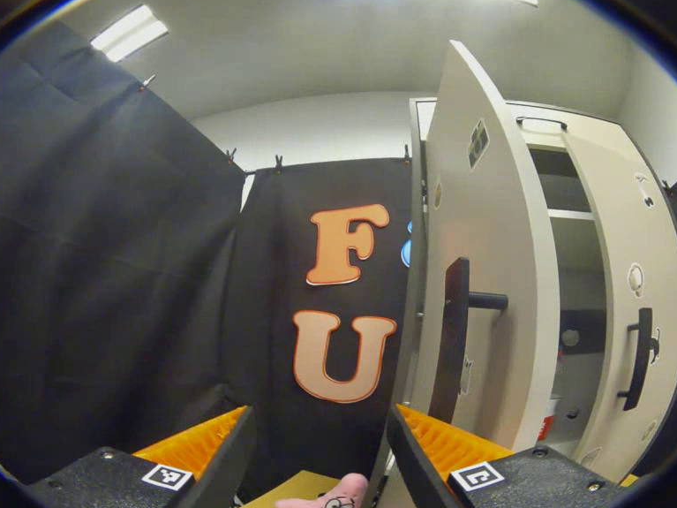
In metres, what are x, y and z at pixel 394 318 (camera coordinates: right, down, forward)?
(0.164, 0.209, 0.782)

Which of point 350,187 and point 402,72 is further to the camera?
point 402,72

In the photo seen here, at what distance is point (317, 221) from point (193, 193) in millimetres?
452

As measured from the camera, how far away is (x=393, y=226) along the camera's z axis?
3.002 feet

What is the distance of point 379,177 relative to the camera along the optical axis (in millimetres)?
1032

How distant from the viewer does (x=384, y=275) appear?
0.850m

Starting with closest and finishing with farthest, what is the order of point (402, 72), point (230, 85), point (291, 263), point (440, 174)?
point (440, 174) → point (291, 263) → point (402, 72) → point (230, 85)

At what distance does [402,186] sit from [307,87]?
174.9 cm

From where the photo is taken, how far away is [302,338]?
2.717 ft

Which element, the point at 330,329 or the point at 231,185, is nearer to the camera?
the point at 330,329

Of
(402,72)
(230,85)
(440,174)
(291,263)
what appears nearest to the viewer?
(440,174)

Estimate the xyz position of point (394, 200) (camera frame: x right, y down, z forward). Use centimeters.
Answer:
(19.8, -21.2, 96.2)

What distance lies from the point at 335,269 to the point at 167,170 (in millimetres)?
651

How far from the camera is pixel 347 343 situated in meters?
0.789

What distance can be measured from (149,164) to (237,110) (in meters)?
2.050

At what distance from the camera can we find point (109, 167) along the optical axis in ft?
1.646

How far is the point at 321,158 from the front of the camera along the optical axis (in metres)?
1.208

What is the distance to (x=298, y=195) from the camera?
1.103 metres

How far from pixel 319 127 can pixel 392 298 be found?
1.631 m

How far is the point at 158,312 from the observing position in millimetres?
633

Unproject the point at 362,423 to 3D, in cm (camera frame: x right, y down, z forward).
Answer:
(7.7, 56.4, 69.2)

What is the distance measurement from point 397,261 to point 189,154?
0.810m

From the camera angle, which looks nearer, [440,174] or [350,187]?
[440,174]
